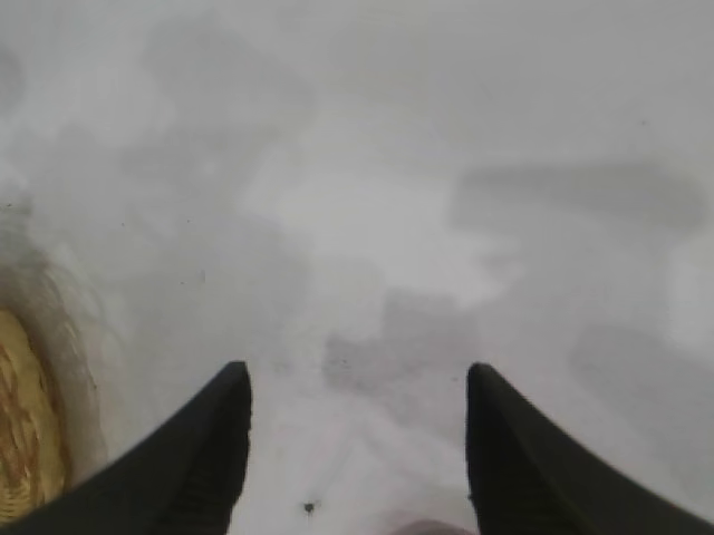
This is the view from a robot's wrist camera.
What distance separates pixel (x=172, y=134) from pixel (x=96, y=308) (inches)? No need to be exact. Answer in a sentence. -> Between pixel (x=172, y=134) and pixel (x=96, y=308), the distance is 4 inches.
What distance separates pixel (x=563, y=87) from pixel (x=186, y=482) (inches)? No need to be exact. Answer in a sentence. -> Between pixel (x=563, y=87) and pixel (x=186, y=482), the distance is 7 inches.
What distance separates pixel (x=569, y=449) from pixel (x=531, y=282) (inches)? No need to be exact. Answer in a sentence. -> Between pixel (x=569, y=449) and pixel (x=531, y=282), the distance is 5 inches.
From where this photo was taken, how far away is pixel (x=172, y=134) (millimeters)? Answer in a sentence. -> From the lens, pixel (x=172, y=134) is about 271 millimeters away.
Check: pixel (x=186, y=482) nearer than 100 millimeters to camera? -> yes
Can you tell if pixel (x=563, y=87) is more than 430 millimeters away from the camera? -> no
